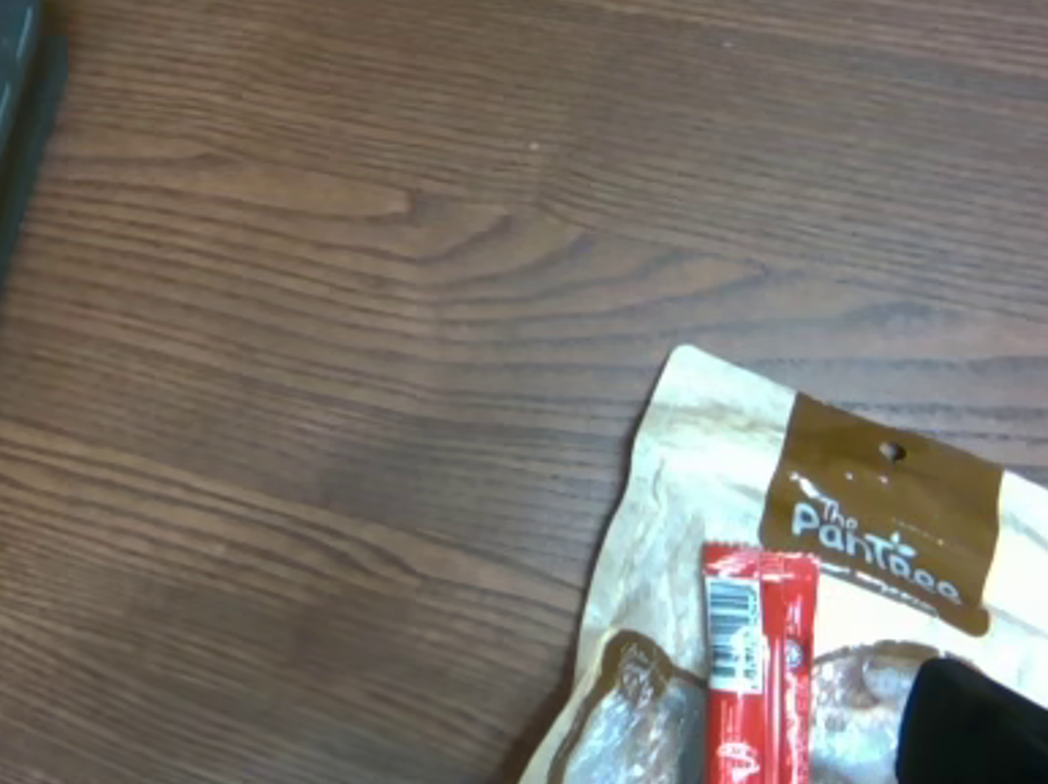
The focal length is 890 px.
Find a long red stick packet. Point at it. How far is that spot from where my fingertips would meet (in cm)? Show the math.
Where the fingertips would meet: at (410, 710), depth: about 9.5 cm
Long red stick packet: at (758, 581), depth: about 26.4 cm
Ahead = object depth - fingertip depth = 26.4 - 9.5 = 16.9 cm
Right of the fingertips: about 10.2 cm
Down from the fingertips: about 2.1 cm
Total distance = sqrt(ahead^2 + right^2 + down^2) = sqrt(16.9^2 + 10.2^2 + 2.1^2) = 19.9 cm
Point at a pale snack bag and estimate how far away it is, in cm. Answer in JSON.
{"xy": [975, 570], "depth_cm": 26.8}
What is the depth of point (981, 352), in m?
0.298
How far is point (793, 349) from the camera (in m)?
0.307
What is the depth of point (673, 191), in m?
0.324
